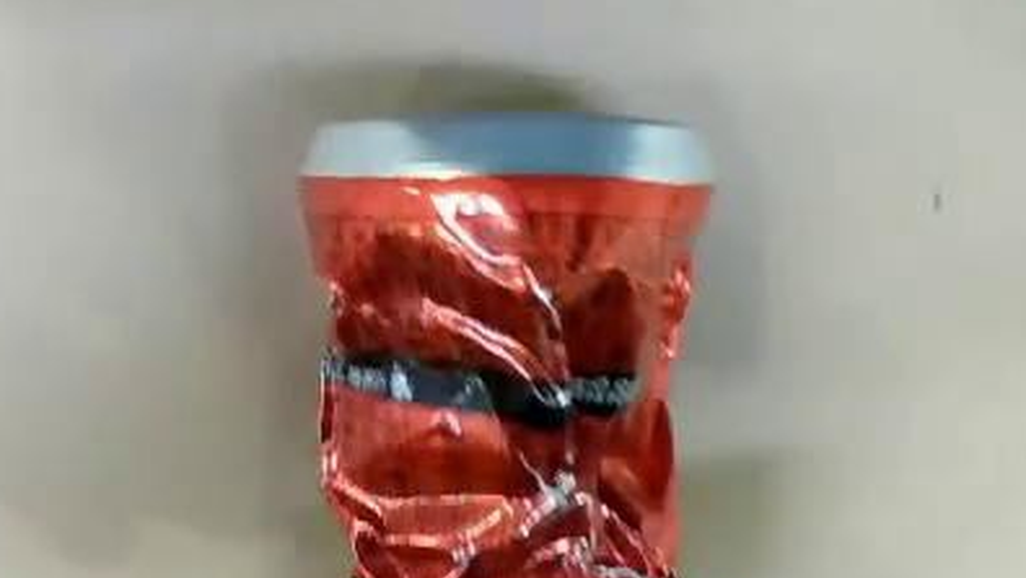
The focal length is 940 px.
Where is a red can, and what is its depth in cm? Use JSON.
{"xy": [503, 255], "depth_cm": 10.6}
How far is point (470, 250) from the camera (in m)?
0.106
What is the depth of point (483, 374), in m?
0.107
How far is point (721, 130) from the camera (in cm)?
14.7
